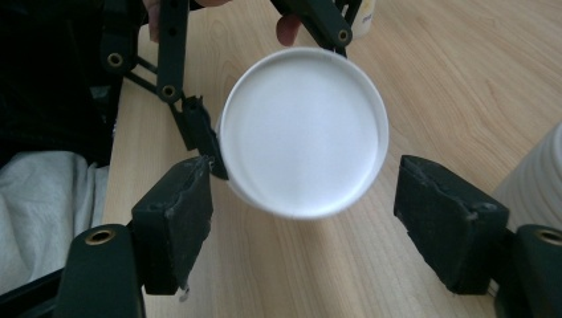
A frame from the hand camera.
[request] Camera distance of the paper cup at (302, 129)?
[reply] 13.5 centimeters
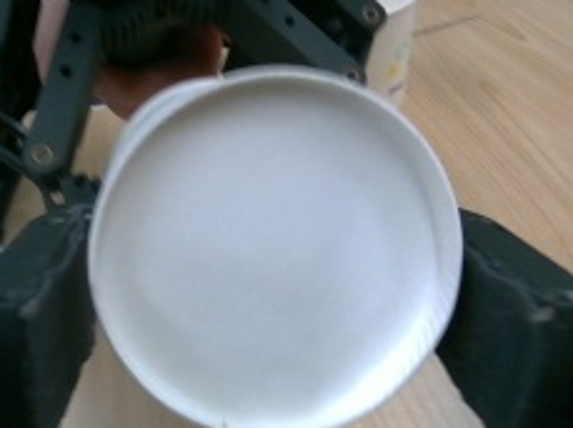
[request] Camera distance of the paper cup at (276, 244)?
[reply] 8.1 centimeters
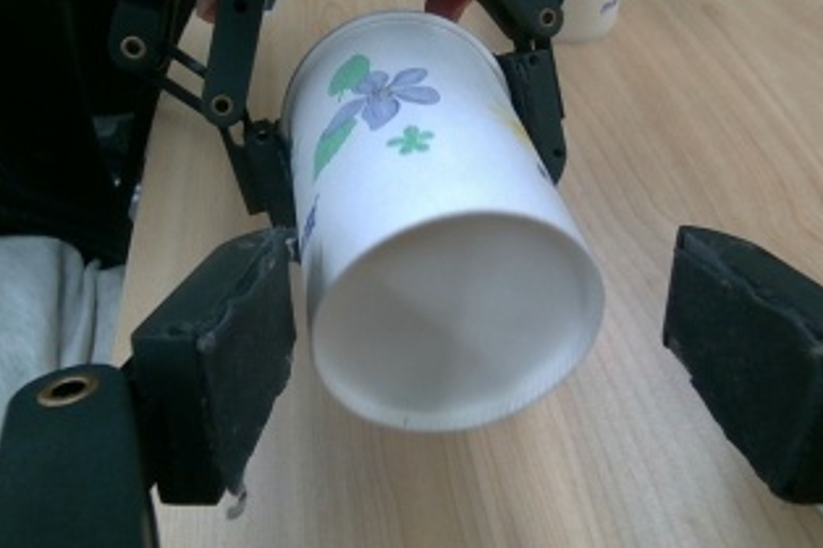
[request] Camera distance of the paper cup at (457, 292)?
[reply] 10.3 centimeters
